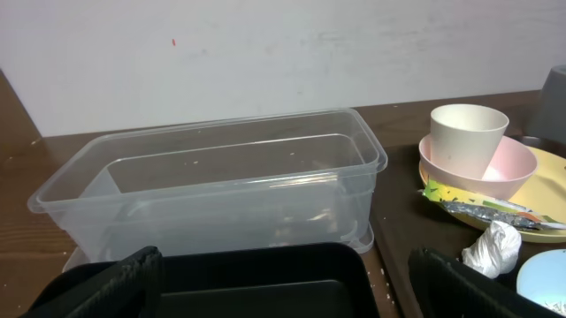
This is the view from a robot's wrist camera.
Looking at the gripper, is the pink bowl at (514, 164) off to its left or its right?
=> right
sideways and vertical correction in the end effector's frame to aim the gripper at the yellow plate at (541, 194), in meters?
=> right 0.295 meters / down 0.109 meters
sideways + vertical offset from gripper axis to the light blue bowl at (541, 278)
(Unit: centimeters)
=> right 20.0 centimeters / down 10.9 centimeters
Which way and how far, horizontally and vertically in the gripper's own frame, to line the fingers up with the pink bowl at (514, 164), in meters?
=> right 0.261 meters / down 0.076 meters
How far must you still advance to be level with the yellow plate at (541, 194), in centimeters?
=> ~20.6 centimeters
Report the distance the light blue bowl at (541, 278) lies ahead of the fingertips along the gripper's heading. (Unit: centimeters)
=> ~8.8 centimeters
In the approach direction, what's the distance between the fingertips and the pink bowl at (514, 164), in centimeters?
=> ~21.9 centimeters
